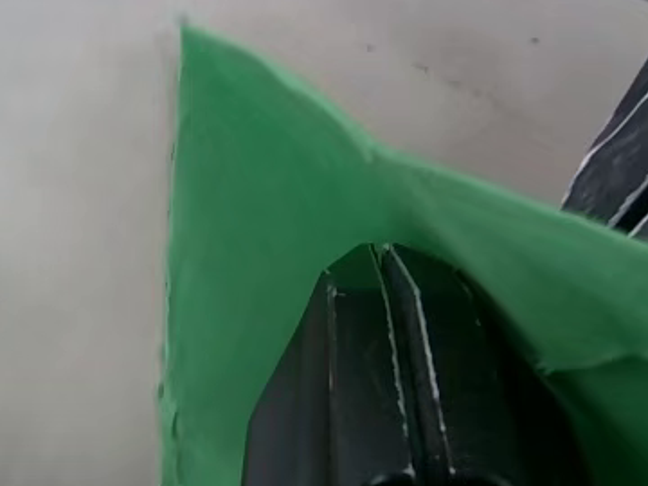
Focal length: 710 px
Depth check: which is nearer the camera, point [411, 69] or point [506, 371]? Point [506, 371]
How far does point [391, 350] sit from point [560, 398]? About 0.017 metres
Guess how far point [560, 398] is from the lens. About 0.068 metres
